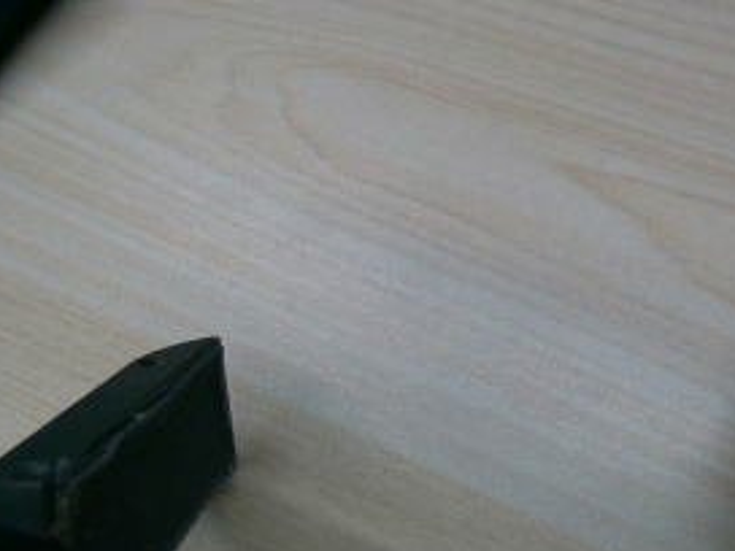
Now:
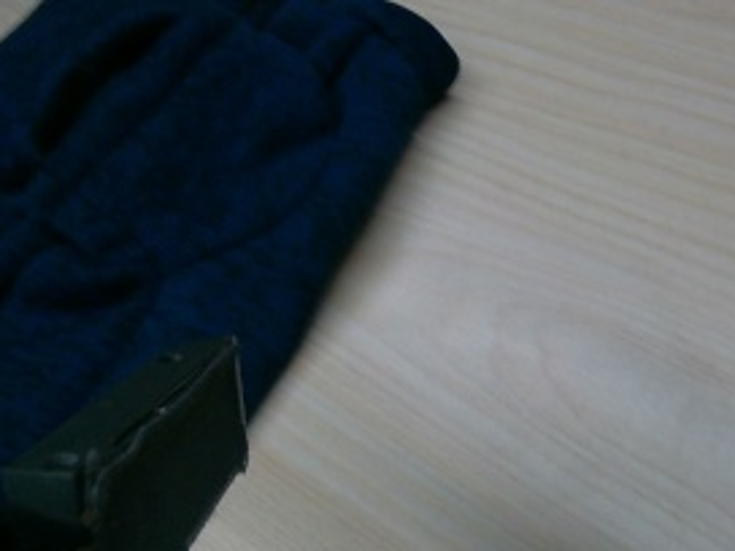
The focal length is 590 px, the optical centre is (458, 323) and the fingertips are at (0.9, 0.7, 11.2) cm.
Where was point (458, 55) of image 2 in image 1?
out of view
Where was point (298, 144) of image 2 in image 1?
out of view
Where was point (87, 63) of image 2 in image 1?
out of view
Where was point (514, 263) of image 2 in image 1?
[256, 14]
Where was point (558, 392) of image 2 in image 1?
[297, 133]
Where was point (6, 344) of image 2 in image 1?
out of view
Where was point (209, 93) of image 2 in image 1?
out of view
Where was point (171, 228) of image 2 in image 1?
out of view
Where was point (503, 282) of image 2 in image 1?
[241, 33]
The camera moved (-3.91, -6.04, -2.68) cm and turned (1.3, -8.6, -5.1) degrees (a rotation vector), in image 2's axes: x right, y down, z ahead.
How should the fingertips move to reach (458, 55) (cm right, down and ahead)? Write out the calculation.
Match in image 1: out of view, so can't triangulate
Depth ≈ 22.2 cm
Right of the camera = (x - centre x) · depth / focal length = (458 - 458) · 22.2 / 590 = 0.0 cm
Down from the camera = (y - centre y) · depth / focal length = (55 - 323) · 22.2 / 590 = -10.1 cm
Offset = (right, down, depth) - fingertips = (0.0, -10.1, 22.2) - (0.9, 0.7, 11.2) = (-0.9, -10.8, 11.0) cm
Between the fingers? no
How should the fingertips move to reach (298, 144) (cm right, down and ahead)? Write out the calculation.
Match in image 1: out of view, so can't triangulate
Depth ≈ 21.0 cm
Right of the camera = (x - centre x) · depth / focal length = (298 - 458) · 21.0 / 590 = -5.7 cm
Down from the camera = (y - centre y) · depth / focal length = (144 - 323) · 21.0 / 590 = -6.4 cm
Offset = (right, down, depth) - fingertips = (-5.7, -6.4, 21.0) - (0.9, 0.7, 11.2) = (-6.6, -7.1, 9.8) cm
Between the fingers? no
